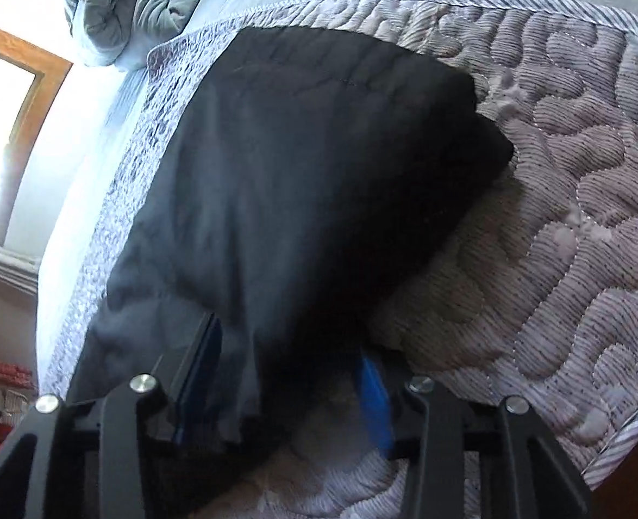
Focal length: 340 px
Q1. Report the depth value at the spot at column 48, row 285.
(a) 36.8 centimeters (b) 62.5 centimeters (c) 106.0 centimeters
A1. c

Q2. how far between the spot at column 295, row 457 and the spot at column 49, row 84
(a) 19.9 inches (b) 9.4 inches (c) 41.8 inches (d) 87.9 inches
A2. d

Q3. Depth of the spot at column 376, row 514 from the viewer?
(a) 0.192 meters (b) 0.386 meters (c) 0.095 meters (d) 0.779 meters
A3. c

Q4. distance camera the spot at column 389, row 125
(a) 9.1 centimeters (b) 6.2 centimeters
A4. a

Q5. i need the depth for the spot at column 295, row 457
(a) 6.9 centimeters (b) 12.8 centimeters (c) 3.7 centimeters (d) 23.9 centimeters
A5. b

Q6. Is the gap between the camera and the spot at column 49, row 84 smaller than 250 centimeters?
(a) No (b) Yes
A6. b

